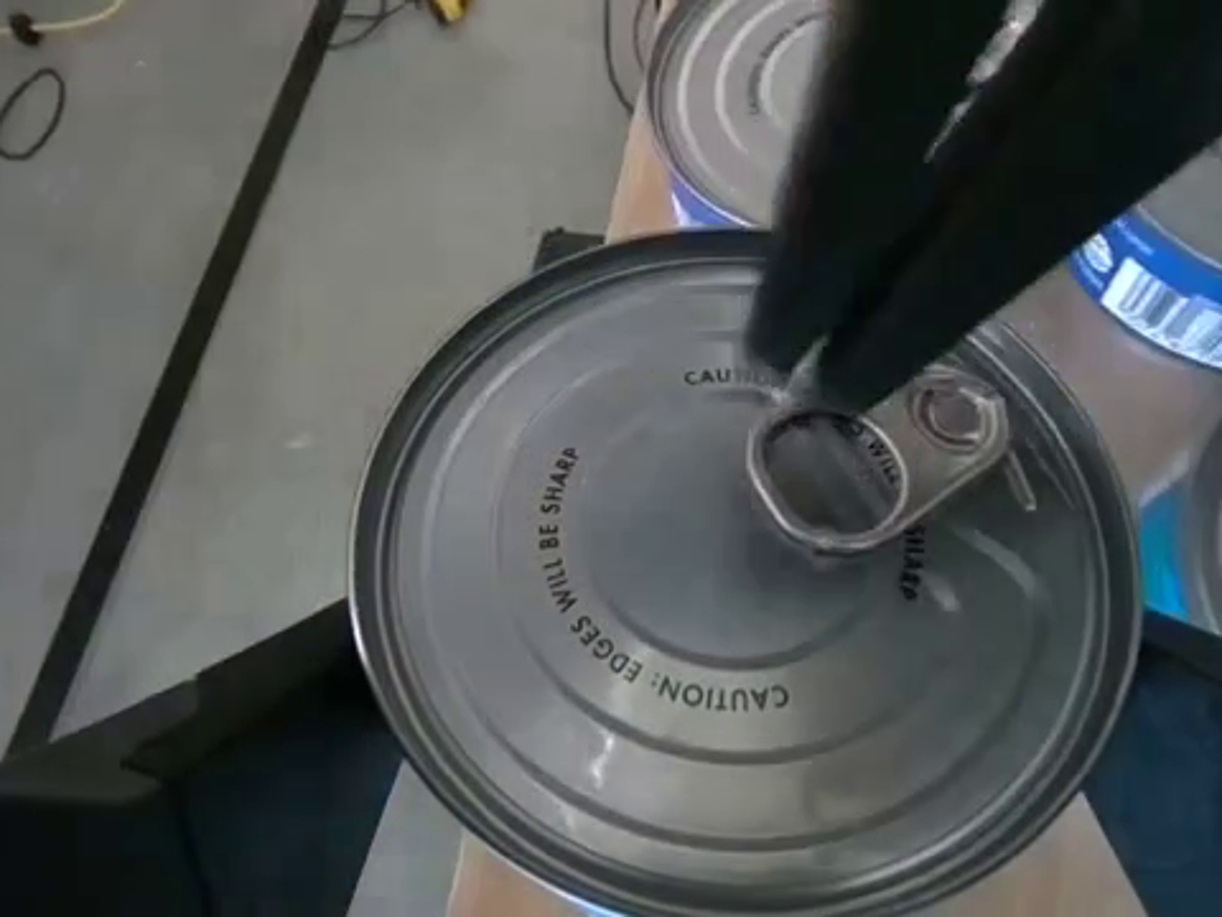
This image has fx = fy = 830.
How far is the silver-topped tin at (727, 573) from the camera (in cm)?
8.5
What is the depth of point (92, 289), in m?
1.529
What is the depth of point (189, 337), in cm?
144.8
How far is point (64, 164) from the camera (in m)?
1.653
